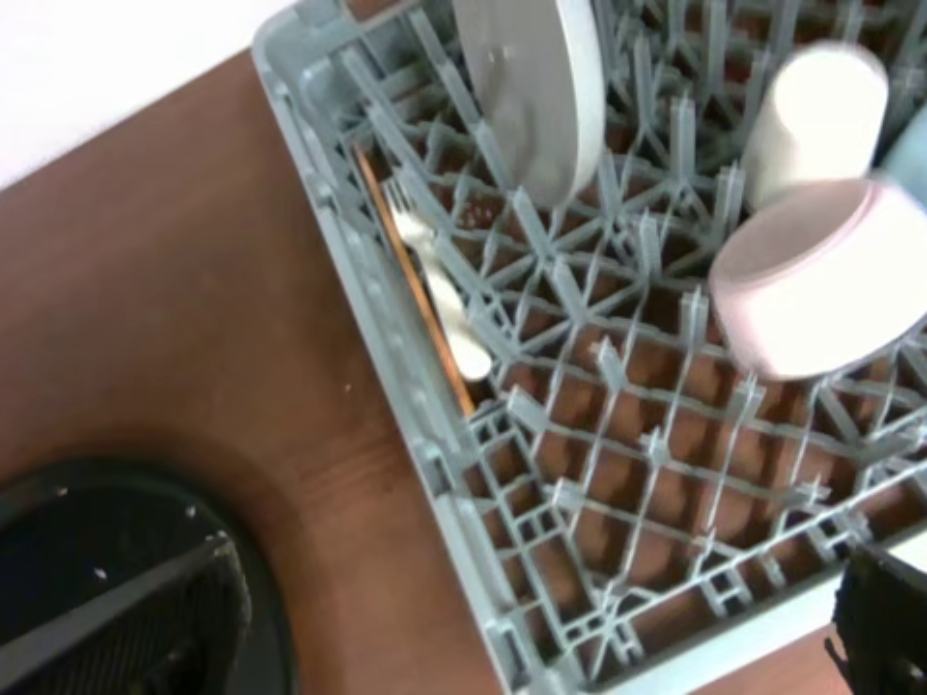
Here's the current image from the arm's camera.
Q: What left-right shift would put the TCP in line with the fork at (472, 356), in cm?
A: For the fork at (472, 356): 4.7 cm left.
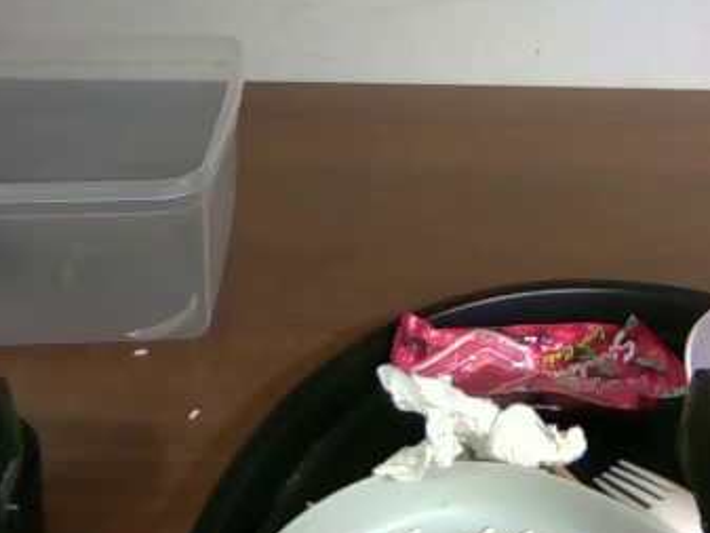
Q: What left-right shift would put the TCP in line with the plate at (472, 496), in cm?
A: For the plate at (472, 496): 4.3 cm right.
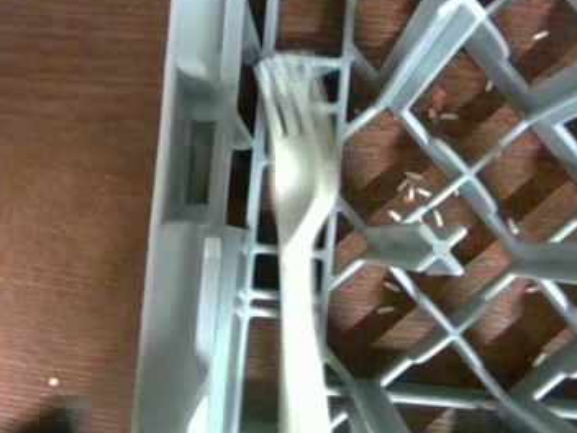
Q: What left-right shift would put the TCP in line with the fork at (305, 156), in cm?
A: For the fork at (305, 156): 1.1 cm right.
